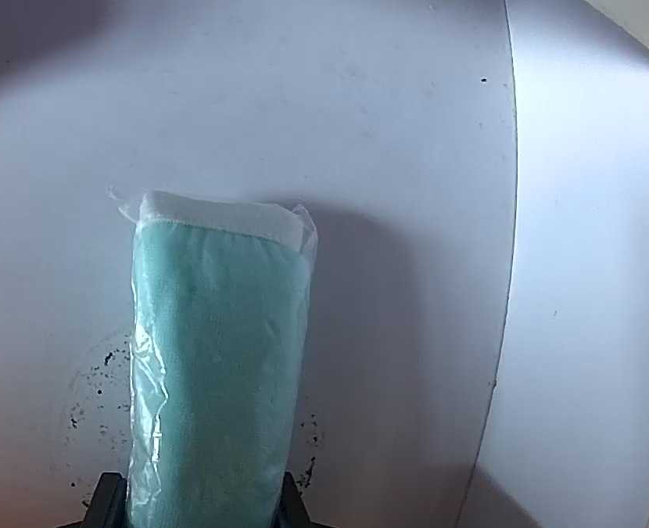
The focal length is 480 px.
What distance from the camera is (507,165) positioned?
158mm

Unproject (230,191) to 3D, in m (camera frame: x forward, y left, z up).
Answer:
(0.133, 0.026, 0.021)

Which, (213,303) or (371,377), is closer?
(213,303)

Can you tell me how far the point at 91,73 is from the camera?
0.131m

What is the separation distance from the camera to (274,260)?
0.097m

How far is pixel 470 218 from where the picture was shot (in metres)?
0.150

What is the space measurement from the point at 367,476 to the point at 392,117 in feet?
0.356

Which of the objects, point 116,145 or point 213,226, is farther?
point 116,145

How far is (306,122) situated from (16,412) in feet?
0.391

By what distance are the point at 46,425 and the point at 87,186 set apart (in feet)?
0.224

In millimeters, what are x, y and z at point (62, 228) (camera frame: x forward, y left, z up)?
(119, 71, 12)

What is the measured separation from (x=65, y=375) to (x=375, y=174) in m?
0.106

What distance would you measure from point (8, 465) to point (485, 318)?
0.148 m

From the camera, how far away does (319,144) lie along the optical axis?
0.466 feet

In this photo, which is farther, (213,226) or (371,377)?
(371,377)

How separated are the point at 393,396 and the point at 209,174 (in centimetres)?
8.1

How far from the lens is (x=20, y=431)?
106 millimetres

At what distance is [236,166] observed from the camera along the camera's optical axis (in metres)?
0.134

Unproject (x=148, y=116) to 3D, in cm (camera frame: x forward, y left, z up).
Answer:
(13.2, 4.9, 4.5)

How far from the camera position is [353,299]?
13.5 cm

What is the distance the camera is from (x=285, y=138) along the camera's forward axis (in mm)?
140
